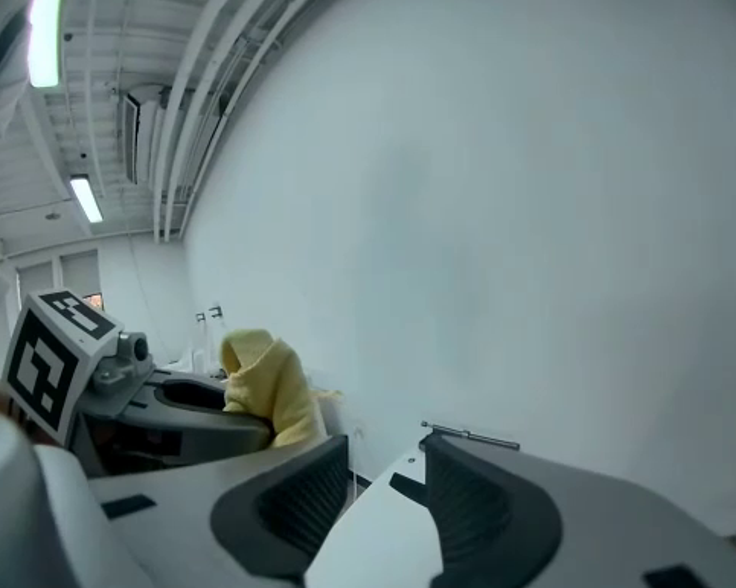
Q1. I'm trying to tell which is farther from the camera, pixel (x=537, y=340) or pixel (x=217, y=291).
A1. Pixel (x=217, y=291) is farther.

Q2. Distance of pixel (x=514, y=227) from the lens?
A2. Looks like 49 cm.

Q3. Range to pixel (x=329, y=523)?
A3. 8 cm.

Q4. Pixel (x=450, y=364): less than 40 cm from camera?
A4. No.

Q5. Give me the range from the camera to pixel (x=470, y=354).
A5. About 60 cm from the camera.

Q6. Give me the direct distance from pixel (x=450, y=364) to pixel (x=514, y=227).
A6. 42 cm or so.

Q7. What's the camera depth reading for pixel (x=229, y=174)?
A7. The depth is 162 cm.

